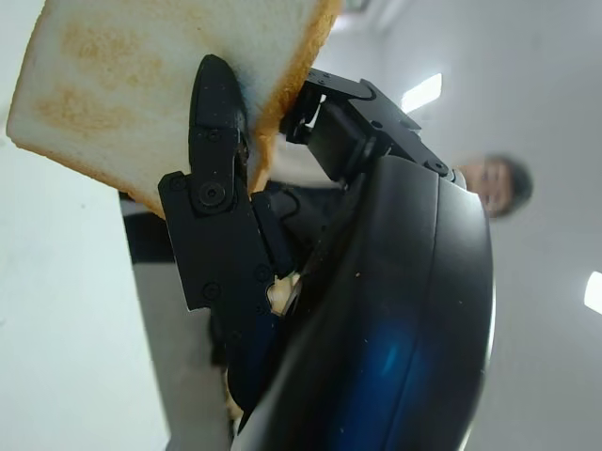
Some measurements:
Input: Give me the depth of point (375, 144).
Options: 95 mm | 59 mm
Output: 95 mm
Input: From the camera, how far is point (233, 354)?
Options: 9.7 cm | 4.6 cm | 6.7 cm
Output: 6.7 cm
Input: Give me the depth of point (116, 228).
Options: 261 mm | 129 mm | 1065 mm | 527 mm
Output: 527 mm
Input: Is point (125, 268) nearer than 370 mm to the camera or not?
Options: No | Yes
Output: No
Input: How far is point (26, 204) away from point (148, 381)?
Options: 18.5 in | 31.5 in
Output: 18.5 in
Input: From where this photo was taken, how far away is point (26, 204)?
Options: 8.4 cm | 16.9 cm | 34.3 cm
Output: 34.3 cm
